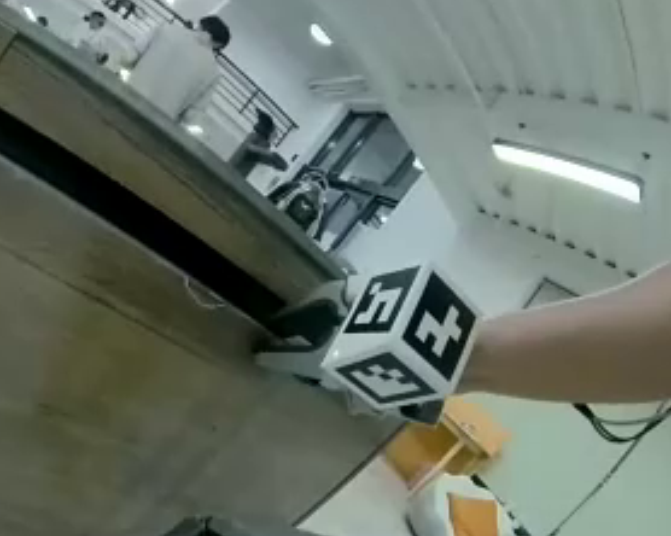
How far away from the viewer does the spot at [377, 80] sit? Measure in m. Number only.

3.569

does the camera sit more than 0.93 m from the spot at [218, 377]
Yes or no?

No

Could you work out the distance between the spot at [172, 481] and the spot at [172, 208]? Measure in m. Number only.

0.379

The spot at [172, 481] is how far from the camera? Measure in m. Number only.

0.413

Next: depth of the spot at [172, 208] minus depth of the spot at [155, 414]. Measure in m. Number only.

-0.067

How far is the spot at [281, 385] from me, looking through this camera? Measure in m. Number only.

0.448

